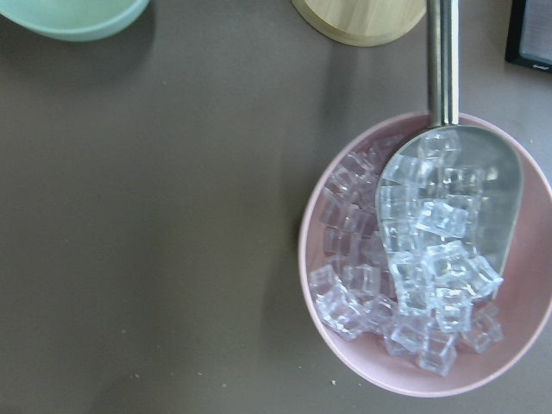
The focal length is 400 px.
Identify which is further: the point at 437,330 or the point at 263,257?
the point at 263,257

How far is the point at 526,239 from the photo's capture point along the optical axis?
0.32m

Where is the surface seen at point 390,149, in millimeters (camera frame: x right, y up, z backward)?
(84, 42, -296)

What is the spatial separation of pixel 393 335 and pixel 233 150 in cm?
20.1

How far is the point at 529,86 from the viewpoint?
40.3 centimetres

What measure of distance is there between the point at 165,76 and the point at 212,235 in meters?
0.14

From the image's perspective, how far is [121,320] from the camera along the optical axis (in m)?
0.34

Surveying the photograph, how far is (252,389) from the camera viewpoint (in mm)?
351

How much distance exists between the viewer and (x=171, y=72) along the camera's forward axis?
13.61 inches

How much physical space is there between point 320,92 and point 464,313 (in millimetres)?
220

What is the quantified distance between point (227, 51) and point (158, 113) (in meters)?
0.08

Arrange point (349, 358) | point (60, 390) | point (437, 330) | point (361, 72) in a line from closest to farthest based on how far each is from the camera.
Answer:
point (349, 358) < point (437, 330) < point (60, 390) < point (361, 72)

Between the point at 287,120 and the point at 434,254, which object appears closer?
the point at 434,254

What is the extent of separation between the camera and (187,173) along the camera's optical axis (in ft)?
1.14

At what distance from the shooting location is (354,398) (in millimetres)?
365

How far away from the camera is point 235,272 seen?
35.1 cm

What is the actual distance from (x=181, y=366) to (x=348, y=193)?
0.20m

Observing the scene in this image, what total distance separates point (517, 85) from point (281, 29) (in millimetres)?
244

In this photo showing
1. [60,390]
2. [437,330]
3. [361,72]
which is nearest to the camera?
[437,330]

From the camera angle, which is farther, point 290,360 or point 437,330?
point 290,360

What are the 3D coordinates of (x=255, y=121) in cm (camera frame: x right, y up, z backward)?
(-1.9, 7.6, -35.7)

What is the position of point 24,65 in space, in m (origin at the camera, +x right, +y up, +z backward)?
(-0.207, 0.116, -0.326)

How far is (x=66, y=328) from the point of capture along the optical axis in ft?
1.08
